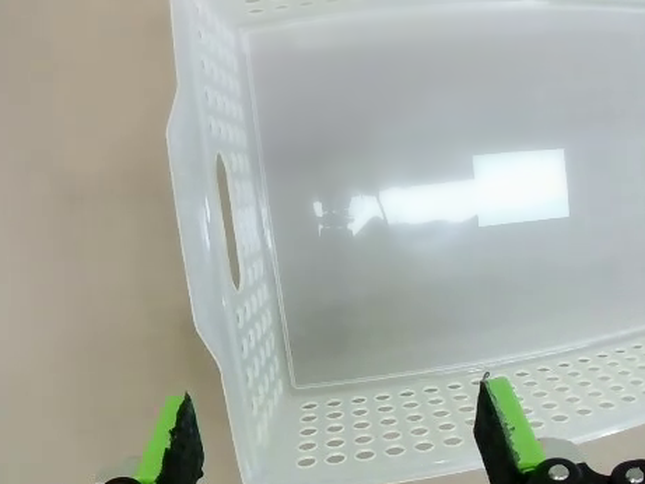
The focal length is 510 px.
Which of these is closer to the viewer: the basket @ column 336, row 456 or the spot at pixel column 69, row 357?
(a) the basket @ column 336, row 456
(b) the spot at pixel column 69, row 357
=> a
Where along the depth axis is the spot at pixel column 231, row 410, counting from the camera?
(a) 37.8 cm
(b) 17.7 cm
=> b
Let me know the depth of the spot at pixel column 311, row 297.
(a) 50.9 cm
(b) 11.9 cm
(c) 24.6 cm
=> c
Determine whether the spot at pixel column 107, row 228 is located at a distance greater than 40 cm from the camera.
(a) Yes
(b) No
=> b
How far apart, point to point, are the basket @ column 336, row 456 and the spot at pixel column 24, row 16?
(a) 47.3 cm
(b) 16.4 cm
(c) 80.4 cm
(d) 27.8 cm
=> d
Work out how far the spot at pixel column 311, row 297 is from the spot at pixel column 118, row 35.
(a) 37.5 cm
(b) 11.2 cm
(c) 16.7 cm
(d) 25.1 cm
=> c
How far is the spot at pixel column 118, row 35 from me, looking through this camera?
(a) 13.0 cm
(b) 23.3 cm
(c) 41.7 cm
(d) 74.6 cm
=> b
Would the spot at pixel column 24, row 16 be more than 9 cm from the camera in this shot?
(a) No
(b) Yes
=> b
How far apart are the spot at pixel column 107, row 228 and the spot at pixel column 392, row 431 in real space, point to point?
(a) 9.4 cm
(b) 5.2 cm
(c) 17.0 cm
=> c
